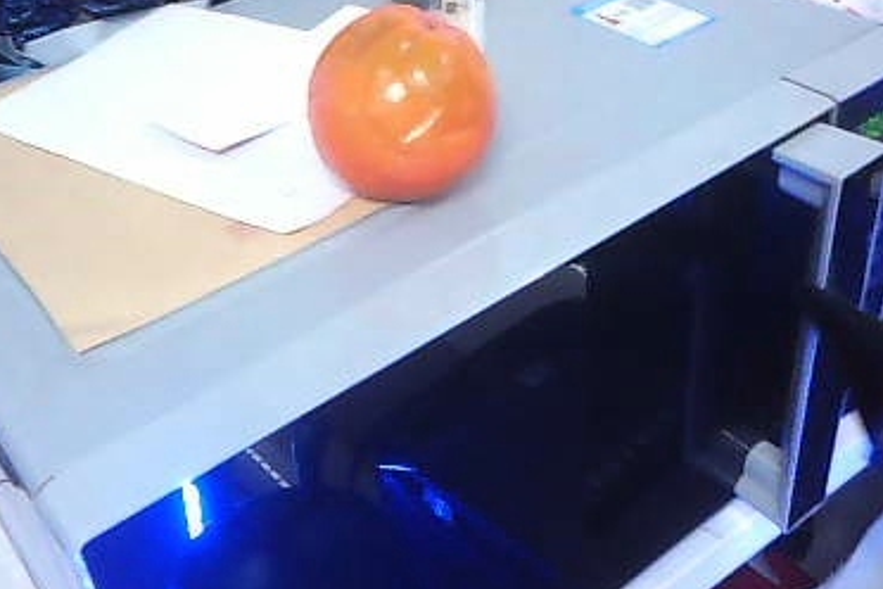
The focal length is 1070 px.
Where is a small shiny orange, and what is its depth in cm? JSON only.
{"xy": [399, 91], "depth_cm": 40.7}
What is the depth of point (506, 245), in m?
0.42
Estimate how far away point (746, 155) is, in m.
0.46
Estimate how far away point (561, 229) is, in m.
0.43
